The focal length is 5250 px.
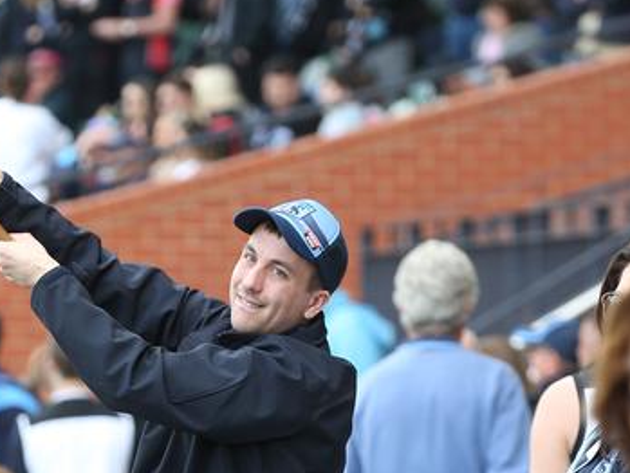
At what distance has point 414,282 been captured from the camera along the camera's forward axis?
16.7 m

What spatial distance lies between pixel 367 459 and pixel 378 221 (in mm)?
18054

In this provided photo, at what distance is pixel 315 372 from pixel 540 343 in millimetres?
9191

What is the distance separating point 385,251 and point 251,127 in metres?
2.18

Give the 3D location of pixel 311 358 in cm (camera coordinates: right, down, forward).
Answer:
(-1, 28, 1192)

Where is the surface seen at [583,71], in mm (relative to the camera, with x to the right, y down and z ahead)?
(1749, -1074, 34190)

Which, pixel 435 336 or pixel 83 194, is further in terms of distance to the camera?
pixel 83 194

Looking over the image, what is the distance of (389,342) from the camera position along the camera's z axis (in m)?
24.3

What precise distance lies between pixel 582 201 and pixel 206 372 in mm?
20652

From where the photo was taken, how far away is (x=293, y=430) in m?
11.8

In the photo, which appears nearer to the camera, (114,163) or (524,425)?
(524,425)

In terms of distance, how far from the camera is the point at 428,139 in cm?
3452

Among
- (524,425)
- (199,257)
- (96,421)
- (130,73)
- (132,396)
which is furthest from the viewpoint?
(130,73)

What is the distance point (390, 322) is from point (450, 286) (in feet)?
48.8

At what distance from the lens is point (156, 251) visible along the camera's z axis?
34.5 metres

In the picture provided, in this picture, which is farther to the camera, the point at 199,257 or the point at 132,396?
the point at 199,257

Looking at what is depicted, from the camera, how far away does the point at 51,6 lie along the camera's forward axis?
4155 cm

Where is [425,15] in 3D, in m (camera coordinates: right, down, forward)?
(0.81, -1.63, 38.82)

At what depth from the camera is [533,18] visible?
35869mm

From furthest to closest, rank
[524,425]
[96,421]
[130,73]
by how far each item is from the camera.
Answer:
[130,73] > [96,421] > [524,425]

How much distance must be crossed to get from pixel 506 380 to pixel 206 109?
67.3 ft

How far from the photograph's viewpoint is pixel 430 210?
113 feet

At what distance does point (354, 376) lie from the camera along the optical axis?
481 inches
